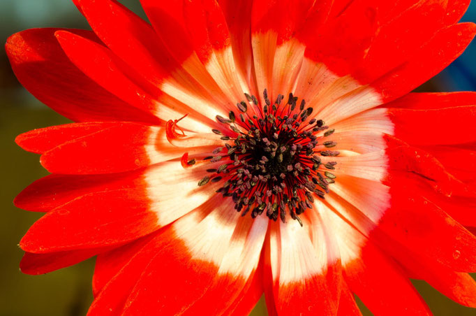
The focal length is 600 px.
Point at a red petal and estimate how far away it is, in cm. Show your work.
Pixel: (64, 79)
Edges: (8, 40), (156, 122)
Size in pixels = sqrt((156 - 8)^2 + (122 - 40)^2) = 169 px
Real size: about 2.3 cm
Depth = focal length * real size / size in pixels = 600 * 2.3 / 169 = 8.2 cm
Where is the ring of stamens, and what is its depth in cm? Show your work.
Pixel: (272, 158)
Edges: (190, 162), (336, 151)
Size in pixels = sqrt((336 - 190)^2 + (162 - 151)^2) = 146 px
Real size: about 2.0 cm
Depth = focal length * real size / size in pixels = 600 * 2.0 / 146 = 8.2 cm
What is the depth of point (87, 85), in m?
0.082
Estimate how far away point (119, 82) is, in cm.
7.4
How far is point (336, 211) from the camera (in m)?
0.086
